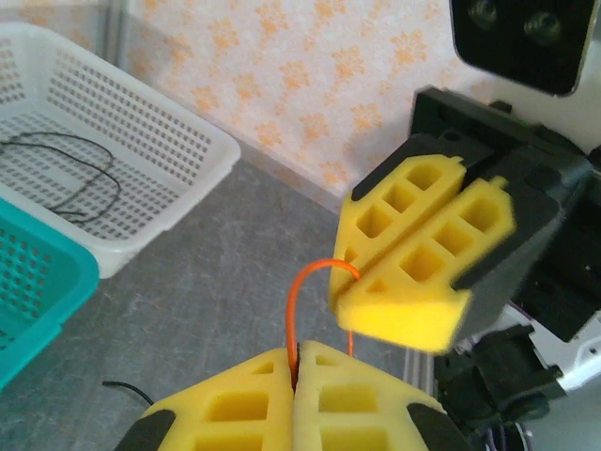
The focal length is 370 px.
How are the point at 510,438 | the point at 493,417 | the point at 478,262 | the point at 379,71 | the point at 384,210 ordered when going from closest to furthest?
the point at 478,262 < the point at 384,210 < the point at 493,417 < the point at 510,438 < the point at 379,71

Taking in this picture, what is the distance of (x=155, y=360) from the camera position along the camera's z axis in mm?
368

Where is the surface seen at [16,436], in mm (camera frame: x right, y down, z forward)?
(-217, 163, 285)

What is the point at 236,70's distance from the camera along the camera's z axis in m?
0.659

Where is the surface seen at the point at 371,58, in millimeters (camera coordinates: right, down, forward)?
(119, -265, 581)

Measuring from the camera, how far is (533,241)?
0.345 ft

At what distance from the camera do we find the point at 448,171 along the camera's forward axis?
12.3cm

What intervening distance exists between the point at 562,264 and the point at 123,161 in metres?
0.540

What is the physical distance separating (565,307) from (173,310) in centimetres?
37.1

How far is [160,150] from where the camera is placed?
530mm

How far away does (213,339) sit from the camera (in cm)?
40.9

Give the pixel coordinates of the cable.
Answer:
(290, 305)

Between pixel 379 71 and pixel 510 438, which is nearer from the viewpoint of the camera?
pixel 510 438

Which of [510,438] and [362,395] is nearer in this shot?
[362,395]

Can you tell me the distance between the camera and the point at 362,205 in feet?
0.425

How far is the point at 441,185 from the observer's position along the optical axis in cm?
12.1

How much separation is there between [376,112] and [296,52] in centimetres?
16.6

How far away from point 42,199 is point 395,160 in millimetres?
449
